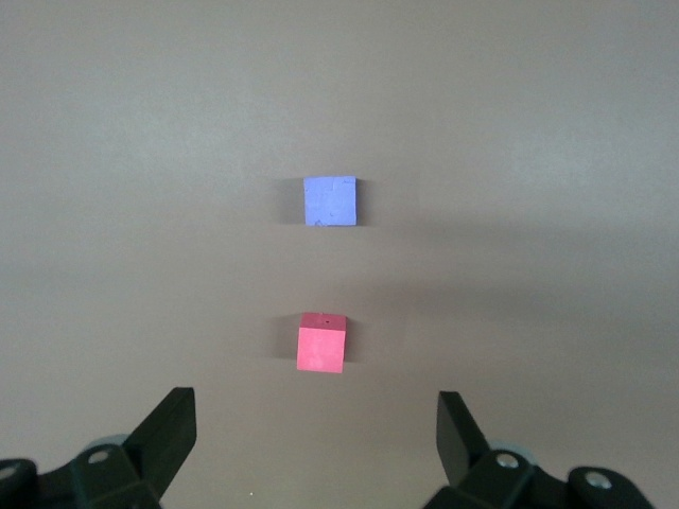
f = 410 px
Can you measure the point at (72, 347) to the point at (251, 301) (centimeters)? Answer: Estimated: 27.2 cm.
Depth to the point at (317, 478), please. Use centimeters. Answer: I'd estimate 63.4 cm.
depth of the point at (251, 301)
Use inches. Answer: About 22.8 in.
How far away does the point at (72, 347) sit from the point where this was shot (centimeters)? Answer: Its depth is about 59.0 cm.
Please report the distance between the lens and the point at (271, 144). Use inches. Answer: It's 21.3 in away.
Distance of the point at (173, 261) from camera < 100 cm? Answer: Yes
